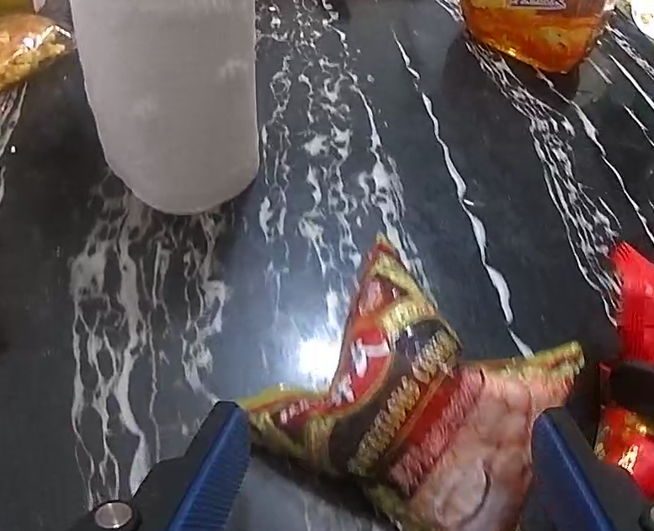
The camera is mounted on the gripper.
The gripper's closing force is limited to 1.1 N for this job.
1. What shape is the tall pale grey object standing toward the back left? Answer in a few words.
Roughly cylindrical, narrowing slightly downward
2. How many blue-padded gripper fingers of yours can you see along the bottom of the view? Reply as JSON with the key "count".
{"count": 2}
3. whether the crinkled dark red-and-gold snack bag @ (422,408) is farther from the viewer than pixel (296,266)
no
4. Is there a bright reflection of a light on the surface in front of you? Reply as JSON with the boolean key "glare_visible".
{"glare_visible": true}
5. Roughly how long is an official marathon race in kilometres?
A marathon is about 42.2 kilometres long.
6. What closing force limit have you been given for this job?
The closing force is limited to 1.1 N.
